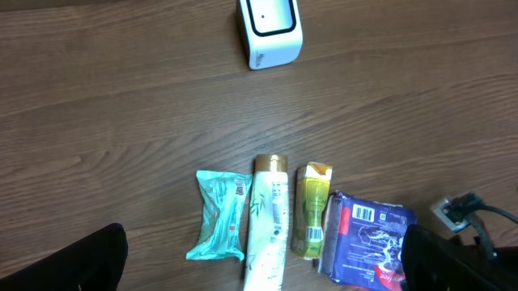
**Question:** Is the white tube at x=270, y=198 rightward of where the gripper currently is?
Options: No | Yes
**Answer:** Yes

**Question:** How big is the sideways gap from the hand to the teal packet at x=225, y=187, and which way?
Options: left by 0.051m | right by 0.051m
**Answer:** left by 0.051m

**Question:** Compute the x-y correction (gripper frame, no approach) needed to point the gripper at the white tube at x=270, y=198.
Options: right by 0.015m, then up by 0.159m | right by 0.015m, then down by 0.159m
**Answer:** right by 0.015m, then down by 0.159m

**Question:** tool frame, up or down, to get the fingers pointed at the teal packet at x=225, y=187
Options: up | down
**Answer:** down

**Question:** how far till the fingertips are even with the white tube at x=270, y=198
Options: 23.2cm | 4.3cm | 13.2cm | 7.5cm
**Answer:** 23.2cm

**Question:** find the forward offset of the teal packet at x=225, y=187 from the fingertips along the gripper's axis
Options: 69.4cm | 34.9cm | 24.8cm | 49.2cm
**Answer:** 24.8cm

